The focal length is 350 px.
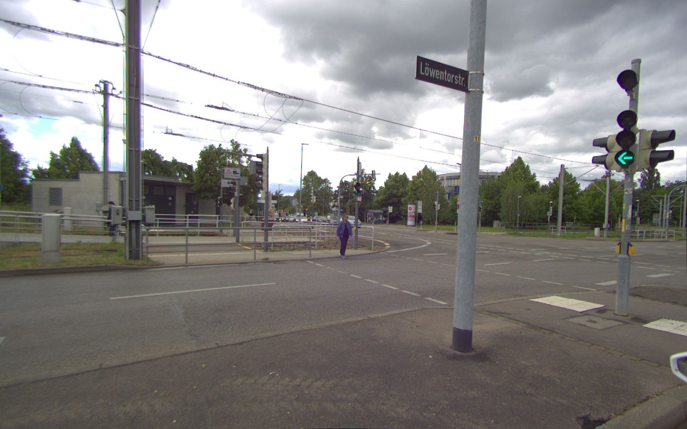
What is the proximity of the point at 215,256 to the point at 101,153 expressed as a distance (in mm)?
14863

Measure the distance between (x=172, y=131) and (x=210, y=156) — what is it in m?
9.77

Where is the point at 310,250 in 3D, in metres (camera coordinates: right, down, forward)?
(-1.37, 1.24, 13.43)

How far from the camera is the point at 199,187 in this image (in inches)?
1232

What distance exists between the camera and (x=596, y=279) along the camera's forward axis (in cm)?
871

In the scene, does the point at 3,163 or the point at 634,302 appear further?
the point at 3,163

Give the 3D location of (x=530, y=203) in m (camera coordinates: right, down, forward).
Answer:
(28.04, -1.95, 53.53)

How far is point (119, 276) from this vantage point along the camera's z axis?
24.9 feet

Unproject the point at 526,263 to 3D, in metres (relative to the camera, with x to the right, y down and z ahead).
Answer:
(5.98, 1.48, 11.67)

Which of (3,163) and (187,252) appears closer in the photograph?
(187,252)

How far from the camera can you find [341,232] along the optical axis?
12.9 metres

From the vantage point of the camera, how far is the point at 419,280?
26.4 feet

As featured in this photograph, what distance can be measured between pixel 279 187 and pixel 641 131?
7638 centimetres

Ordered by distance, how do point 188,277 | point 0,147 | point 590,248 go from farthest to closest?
point 0,147, point 590,248, point 188,277

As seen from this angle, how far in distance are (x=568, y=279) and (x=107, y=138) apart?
935 inches

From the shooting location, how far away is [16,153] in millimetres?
28892

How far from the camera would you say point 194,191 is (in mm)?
31006

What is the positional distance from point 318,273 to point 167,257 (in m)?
5.10

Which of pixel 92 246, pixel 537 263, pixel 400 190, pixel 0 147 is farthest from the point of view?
pixel 400 190

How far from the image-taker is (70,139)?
39809mm

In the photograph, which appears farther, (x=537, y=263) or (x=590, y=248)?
(x=590, y=248)

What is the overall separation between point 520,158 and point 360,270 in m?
65.6

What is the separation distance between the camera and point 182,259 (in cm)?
998
